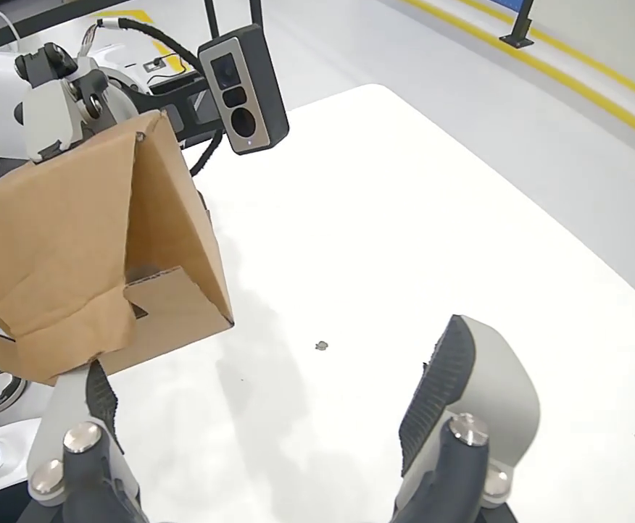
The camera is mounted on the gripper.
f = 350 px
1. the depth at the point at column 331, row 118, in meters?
Its depth is about 0.622 m.
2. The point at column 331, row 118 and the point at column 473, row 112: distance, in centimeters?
It's about 128.8 cm.
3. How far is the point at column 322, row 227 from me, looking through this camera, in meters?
Roughly 0.478 m.
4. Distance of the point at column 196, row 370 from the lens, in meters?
The point at column 196, row 370 sits about 0.355 m away.
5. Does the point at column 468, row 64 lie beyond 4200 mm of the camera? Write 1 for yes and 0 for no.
0
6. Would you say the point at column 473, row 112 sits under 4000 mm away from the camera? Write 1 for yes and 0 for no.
1
